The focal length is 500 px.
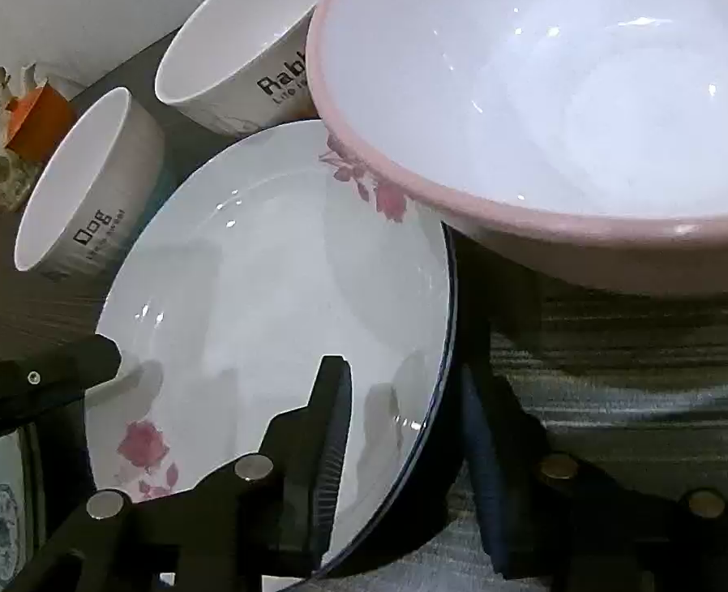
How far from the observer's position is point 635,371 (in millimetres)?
116

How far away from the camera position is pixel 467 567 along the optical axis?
12.0cm

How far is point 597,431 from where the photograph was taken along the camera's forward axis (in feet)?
0.382

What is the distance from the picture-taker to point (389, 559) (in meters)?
0.132

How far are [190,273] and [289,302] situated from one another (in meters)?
0.053

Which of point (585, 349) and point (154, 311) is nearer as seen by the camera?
point (585, 349)

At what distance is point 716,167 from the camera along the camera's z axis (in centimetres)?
11.1

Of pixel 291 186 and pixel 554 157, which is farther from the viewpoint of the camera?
pixel 291 186

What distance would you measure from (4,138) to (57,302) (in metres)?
0.278

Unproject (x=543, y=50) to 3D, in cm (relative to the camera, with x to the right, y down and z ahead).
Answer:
(5.7, -7.8, 13.9)

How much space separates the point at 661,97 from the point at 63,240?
0.795ft

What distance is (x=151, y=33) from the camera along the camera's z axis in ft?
1.396

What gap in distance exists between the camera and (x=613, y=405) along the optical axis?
11.6 centimetres

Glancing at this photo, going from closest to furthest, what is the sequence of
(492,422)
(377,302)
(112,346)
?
(492,422), (377,302), (112,346)

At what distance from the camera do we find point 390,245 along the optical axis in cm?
14.7

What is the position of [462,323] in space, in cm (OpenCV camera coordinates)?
(2.9, 0.9, 14.8)

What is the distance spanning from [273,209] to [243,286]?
0.101 feet
